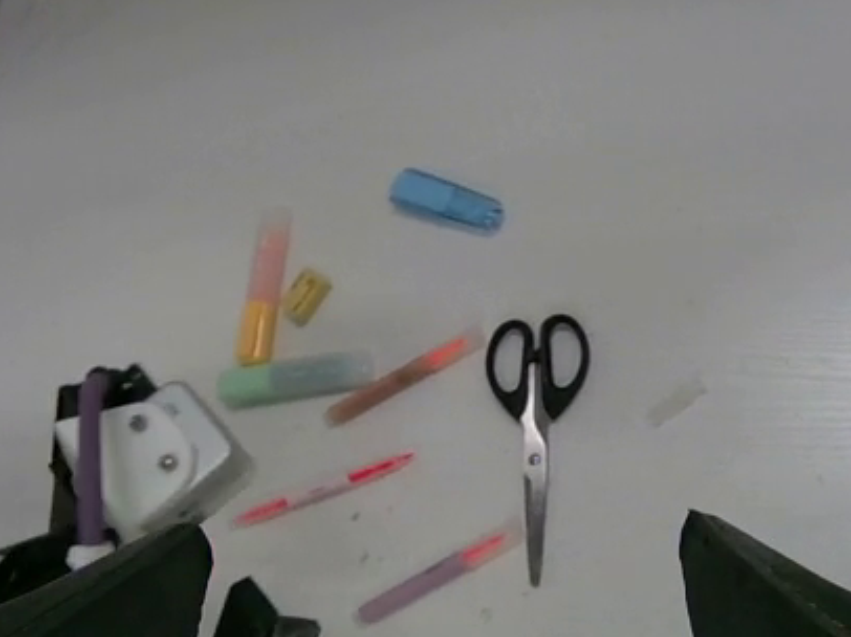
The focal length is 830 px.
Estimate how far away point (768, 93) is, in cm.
47.6
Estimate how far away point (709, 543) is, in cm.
13.4
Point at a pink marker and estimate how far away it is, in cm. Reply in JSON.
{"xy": [506, 537], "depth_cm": 47.8}
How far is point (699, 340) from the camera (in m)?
0.460
